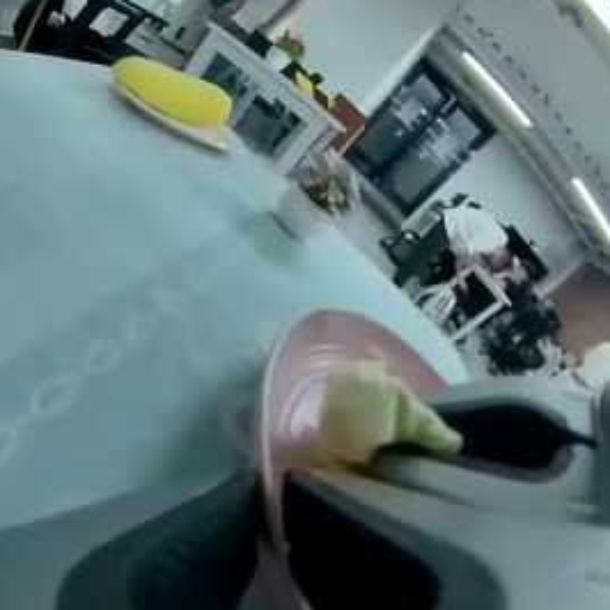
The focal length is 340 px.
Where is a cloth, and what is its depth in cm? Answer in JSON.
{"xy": [381, 411], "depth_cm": 13.3}
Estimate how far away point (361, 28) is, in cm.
306.1
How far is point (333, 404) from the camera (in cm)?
14.6
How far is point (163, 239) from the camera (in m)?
0.212
